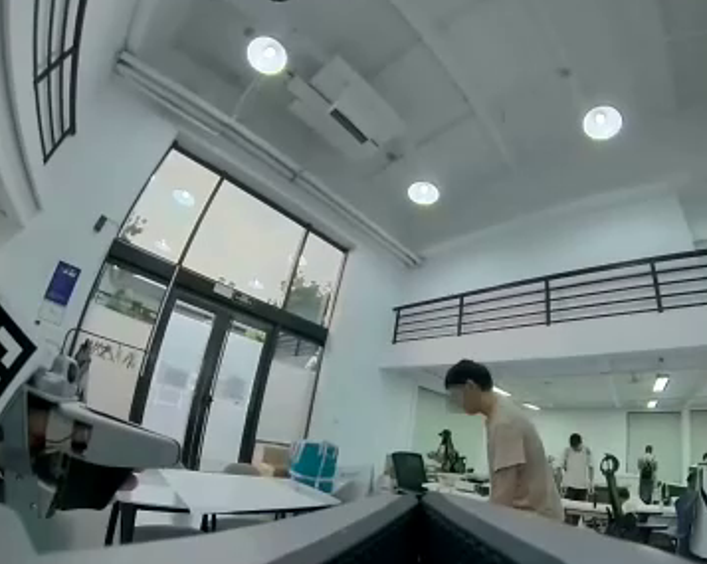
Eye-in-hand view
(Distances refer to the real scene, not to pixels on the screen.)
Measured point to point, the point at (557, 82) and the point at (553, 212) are 1.912 m apart.
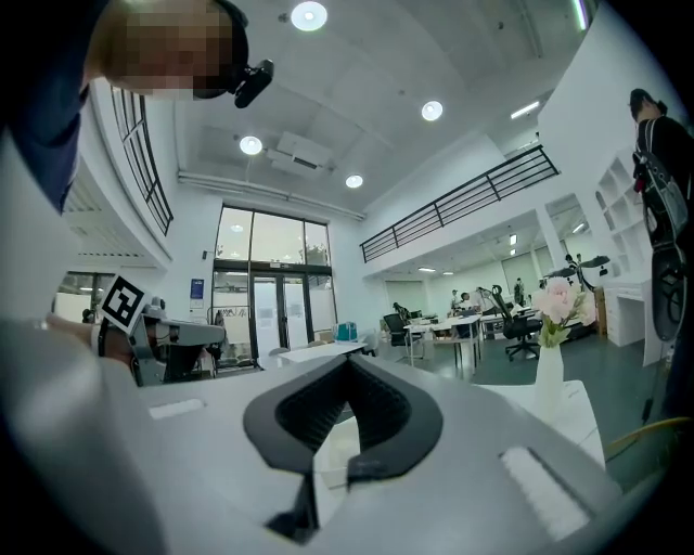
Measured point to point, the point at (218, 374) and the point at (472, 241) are 6.492 m apart.
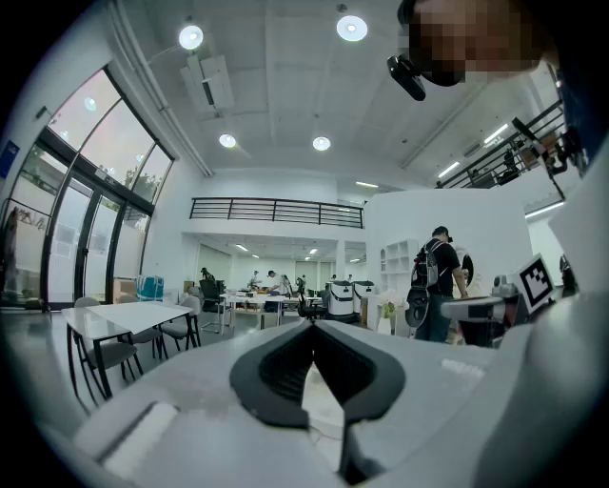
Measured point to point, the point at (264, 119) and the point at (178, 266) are 5.264 m apart.
